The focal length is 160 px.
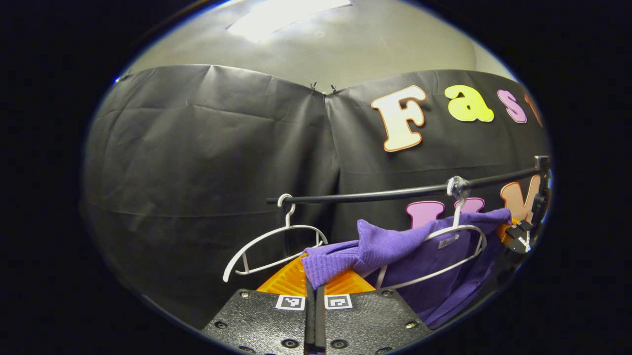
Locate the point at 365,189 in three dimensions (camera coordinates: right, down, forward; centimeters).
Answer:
(20.6, 4.1, 64.0)

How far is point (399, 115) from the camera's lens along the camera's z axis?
1.820 feet

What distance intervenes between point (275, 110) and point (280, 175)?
32.0 cm

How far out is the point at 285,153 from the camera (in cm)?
56.5

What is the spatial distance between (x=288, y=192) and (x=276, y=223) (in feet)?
0.413

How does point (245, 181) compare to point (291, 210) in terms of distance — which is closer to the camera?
point (291, 210)

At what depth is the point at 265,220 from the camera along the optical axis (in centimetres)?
45.9

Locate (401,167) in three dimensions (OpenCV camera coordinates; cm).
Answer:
(33.3, -6.0, 54.9)

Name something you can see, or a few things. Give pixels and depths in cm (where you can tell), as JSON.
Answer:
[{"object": "bare hanger", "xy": [256, 237]}, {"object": "wall", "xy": [197, 163], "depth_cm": 35.1}, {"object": "purple garment", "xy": [375, 244]}, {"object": "ceiling", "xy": [345, 44]}, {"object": "rail", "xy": [395, 193], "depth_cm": 23.2}]

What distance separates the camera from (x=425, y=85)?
1.505 ft

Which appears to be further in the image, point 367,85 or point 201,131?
point 367,85

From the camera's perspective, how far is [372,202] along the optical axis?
2.008ft

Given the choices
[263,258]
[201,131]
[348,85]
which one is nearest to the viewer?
[201,131]

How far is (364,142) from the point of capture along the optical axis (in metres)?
0.670

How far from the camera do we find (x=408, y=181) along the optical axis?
20.72 inches

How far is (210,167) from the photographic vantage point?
37.7 cm

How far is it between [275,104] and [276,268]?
723 mm

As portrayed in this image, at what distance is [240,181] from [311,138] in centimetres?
38.0
